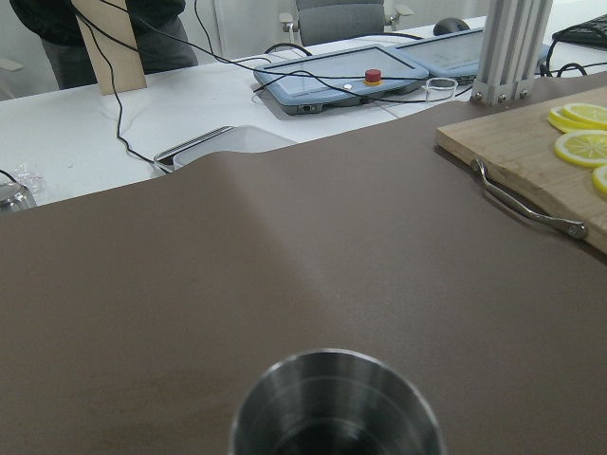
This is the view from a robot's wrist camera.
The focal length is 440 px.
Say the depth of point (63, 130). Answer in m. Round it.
0.78m
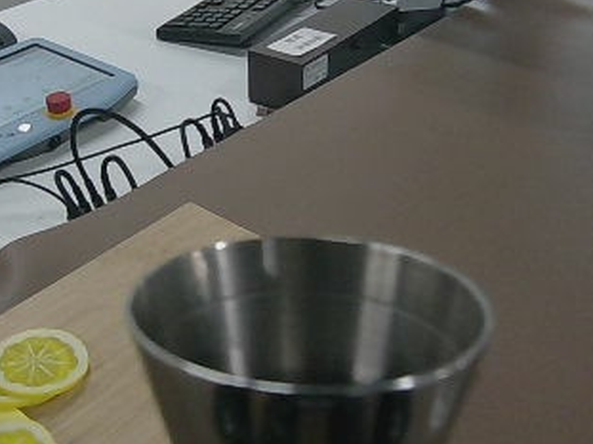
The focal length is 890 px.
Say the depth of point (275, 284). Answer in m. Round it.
0.24m
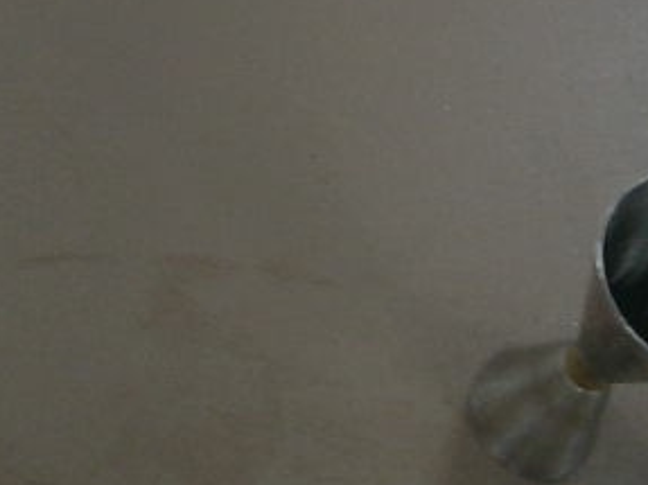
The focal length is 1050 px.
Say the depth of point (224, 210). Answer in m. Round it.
0.34m
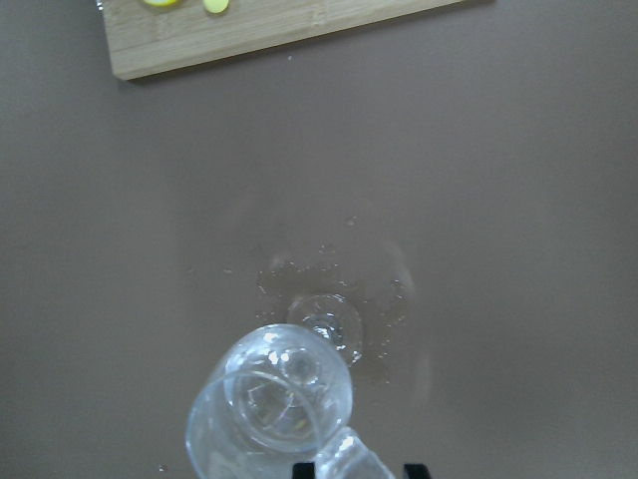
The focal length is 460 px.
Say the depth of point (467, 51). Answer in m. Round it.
0.37m
